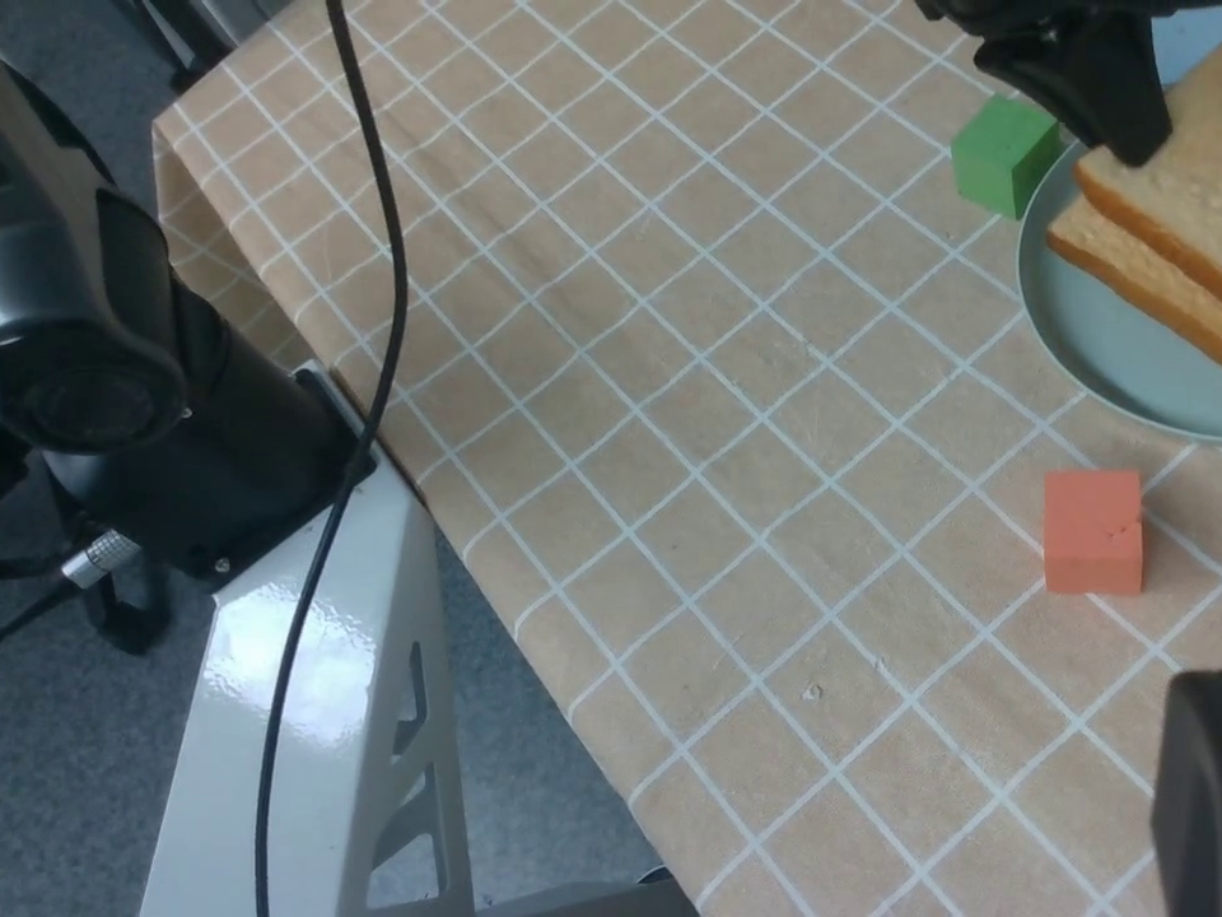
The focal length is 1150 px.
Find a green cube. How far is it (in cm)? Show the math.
Position in the image: (1006, 144)
Endpoints: (962, 129), (1042, 177)
Apparent size = √((1042 − 962)² + (177 − 129)²) = 93 px
Real size ≈ 4.2 cm
Depth = focal length × real size ÷ apparent size = 1150 × 4.2 ÷ 93 = 51.9 cm
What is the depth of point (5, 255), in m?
0.401
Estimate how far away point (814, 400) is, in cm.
52.0
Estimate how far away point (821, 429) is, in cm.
51.2
